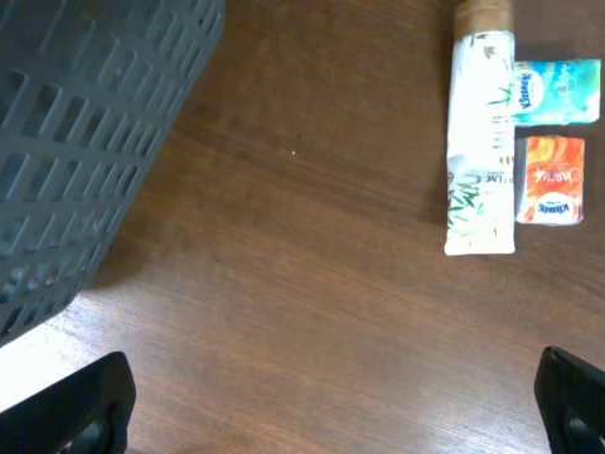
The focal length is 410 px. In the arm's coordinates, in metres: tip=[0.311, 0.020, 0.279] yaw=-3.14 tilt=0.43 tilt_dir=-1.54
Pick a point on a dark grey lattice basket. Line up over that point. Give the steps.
Dark grey lattice basket: at (66, 75)
Spot straight below the gripper: (341, 256)
Offset right in the image ≈ -0.135 m
Offset up in the image ≈ 0.104 m
Image right, in the arm's axes = (cos(yaw), sin(yaw)) = (cos(-3.14), sin(-3.14)) = (-1.000, -0.002)
Image up, in the arm's axes = (-sin(yaw), cos(yaw)) = (0.002, -1.000)
Move = offset right × image right + offset up × image up = -0.135 × (-1.000, -0.002) + 0.104 × (0.002, -1.000) = (0.135, -0.104) m
New position = tip + move = (0.311, 0.020) + (0.135, -0.104) = (0.446, -0.084) m
Distance to move = √(0.135² + (-0.104)²) = 0.170 m
Lined up to begin with (within 0.02 m)? 0.170 ≥ 0.02, so no
